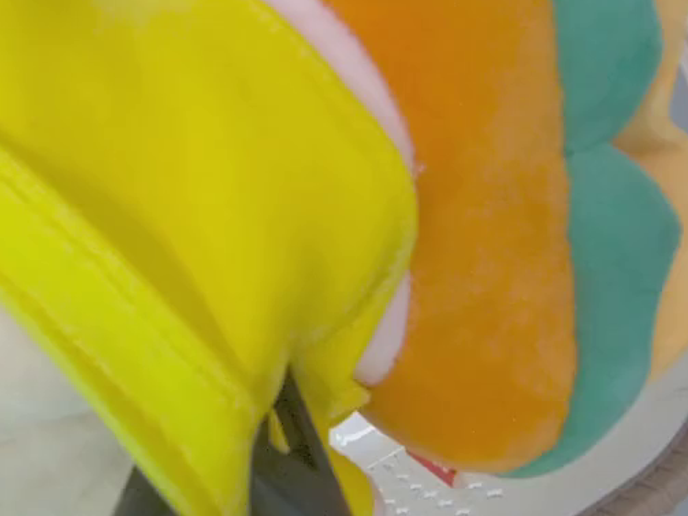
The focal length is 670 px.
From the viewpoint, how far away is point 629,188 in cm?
10.7

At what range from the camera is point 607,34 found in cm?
10.0

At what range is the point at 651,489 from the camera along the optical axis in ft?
0.631

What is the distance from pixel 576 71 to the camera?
100mm

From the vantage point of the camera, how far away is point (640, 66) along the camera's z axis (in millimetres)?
103

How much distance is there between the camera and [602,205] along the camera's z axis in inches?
4.19

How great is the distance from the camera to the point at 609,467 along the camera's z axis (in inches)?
8.13

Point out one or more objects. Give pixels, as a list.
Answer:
- plush laundry [149,153]
